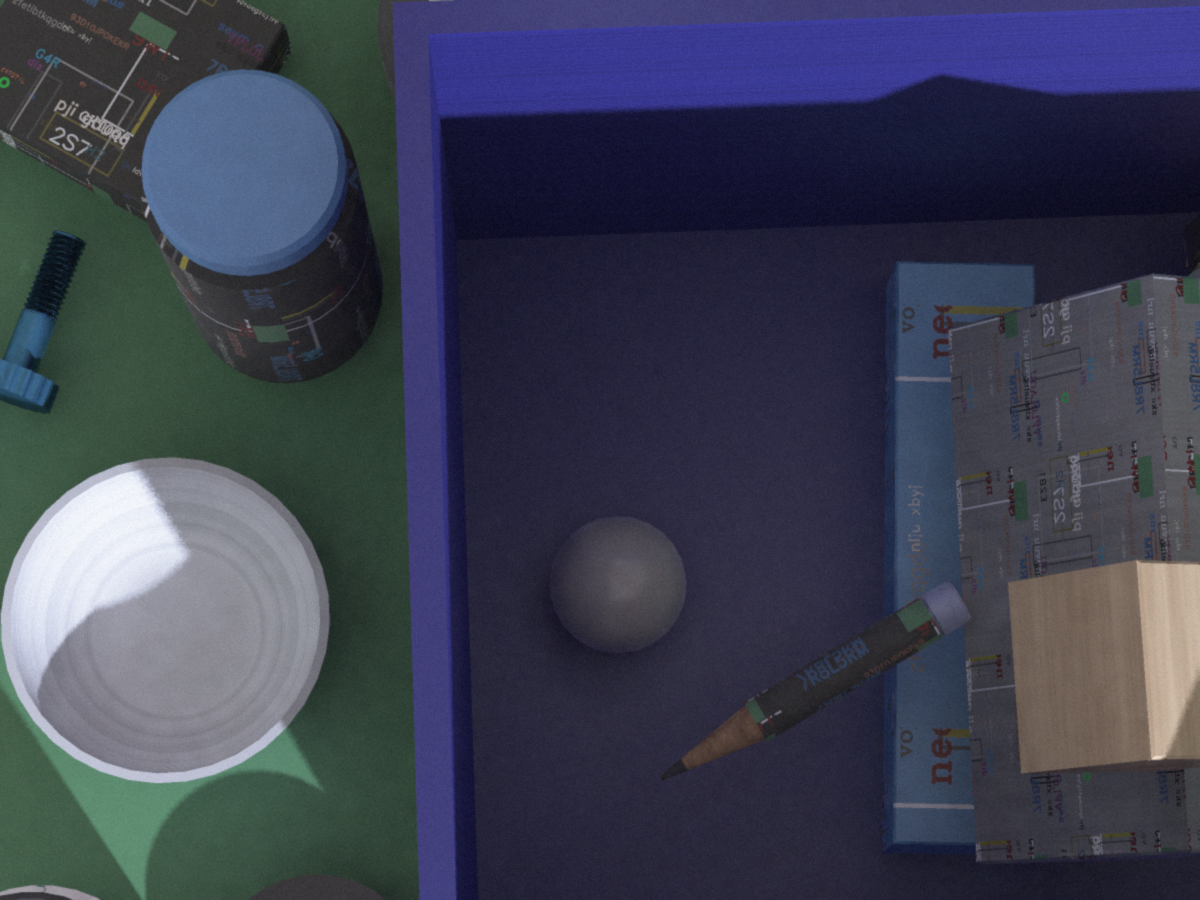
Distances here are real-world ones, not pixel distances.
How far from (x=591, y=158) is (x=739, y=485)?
13.3 cm

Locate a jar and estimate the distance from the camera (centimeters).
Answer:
[263,224], 96.4 centimeters

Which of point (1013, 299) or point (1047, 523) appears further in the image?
point (1013, 299)

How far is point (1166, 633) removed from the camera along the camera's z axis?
89.1 centimetres

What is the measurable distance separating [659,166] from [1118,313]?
153 mm

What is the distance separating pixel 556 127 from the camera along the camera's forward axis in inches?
39.19

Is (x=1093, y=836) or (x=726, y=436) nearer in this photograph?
(x=1093, y=836)

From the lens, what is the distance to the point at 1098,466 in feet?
3.21

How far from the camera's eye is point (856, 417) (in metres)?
1.11

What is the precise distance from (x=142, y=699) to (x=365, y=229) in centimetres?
17.6

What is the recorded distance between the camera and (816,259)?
1118 millimetres

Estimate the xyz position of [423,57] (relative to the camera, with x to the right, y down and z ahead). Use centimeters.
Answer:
(-4.7, -10.4, 90.4)

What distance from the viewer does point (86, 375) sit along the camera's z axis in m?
1.11

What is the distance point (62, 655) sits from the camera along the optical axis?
3.555ft

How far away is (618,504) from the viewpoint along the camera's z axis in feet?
3.62

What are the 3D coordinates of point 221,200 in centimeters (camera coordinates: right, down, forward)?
(-10.7, -7.0, 96.5)

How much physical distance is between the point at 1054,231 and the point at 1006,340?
0.11m

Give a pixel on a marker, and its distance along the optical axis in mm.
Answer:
[833, 675], 1016 mm
